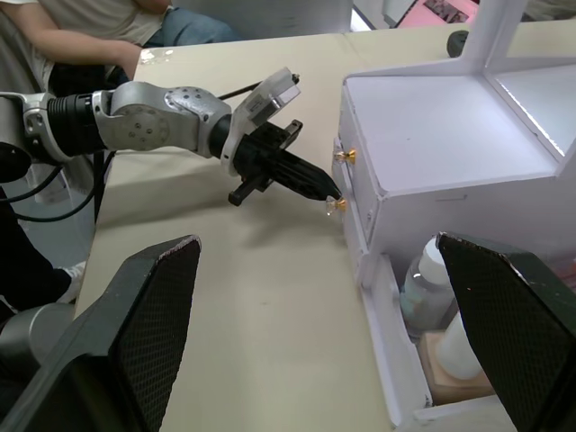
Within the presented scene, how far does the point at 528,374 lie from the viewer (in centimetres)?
6.6

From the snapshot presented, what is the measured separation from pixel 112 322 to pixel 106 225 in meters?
0.35

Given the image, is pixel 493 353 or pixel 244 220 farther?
pixel 244 220

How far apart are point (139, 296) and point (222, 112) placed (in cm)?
31.1

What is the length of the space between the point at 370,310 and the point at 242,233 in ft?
0.48

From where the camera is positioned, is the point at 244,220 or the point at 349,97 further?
the point at 244,220

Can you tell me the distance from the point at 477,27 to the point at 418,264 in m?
0.23

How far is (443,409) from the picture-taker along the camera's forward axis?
18.6 centimetres

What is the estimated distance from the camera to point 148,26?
1.01 metres

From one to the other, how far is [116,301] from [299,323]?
0.809 ft

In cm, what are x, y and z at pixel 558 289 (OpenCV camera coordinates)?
(5.1, 1.4, 6.6)

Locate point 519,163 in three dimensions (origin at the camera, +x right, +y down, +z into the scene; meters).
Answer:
(0.158, -0.035, 0.238)

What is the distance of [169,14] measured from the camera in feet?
3.41

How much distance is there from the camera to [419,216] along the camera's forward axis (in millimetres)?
237

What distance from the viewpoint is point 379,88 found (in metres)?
0.32

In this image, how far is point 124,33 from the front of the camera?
99.3 cm

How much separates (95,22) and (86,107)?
0.81 m

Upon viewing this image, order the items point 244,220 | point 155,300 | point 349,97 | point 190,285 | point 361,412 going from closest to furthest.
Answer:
1. point 155,300
2. point 190,285
3. point 361,412
4. point 349,97
5. point 244,220

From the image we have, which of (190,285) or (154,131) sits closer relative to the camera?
(190,285)

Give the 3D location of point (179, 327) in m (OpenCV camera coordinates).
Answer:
(-0.025, 0.026, 0.081)

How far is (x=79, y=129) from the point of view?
1.092 feet

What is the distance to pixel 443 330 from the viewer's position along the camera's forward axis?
210 millimetres

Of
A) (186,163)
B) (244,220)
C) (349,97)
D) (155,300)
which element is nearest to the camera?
(155,300)
